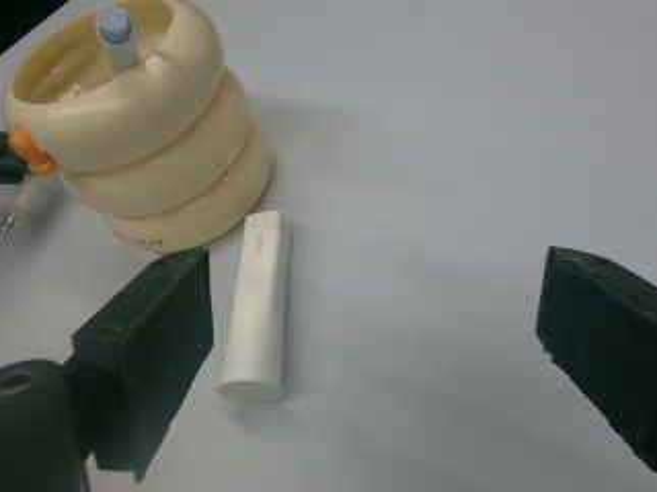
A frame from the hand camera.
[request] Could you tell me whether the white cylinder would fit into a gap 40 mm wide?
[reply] yes
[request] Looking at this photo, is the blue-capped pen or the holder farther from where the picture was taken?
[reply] The holder, I'd say.
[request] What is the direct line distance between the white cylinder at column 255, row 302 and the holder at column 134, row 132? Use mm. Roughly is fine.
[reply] 85 mm
